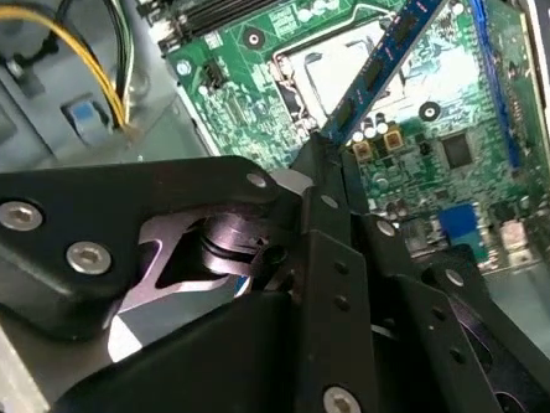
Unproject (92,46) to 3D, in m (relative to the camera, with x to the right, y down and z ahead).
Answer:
(-0.105, -0.092, 0.283)

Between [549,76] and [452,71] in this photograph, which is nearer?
[549,76]

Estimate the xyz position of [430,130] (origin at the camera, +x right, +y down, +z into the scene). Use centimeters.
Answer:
(9.0, -4.4, 28.1)

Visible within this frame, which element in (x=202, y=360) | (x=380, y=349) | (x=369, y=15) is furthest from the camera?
(x=369, y=15)

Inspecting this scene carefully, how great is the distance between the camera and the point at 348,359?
0.072m

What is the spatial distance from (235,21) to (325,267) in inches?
8.01

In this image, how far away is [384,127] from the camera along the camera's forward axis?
275 mm

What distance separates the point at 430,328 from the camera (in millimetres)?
87

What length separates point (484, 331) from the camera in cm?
10.5

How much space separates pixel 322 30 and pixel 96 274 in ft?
0.709

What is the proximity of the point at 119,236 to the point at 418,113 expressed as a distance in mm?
231

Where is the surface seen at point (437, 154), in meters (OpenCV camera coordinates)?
(0.097, -0.031, 0.288)

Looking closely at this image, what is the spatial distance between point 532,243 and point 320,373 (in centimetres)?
26.2

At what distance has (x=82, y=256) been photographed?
0.074 metres

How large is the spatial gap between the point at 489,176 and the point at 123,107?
22.0cm

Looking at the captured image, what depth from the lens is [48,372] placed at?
0.068 metres

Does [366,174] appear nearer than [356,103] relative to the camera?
No

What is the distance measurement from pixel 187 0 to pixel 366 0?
0.091m

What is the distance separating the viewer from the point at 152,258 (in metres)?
0.097

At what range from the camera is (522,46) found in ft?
0.616

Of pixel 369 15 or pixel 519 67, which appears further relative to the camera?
pixel 369 15

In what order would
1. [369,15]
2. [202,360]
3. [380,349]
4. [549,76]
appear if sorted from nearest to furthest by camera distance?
[202,360] < [380,349] < [549,76] < [369,15]

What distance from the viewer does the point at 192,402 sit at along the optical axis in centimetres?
6.3
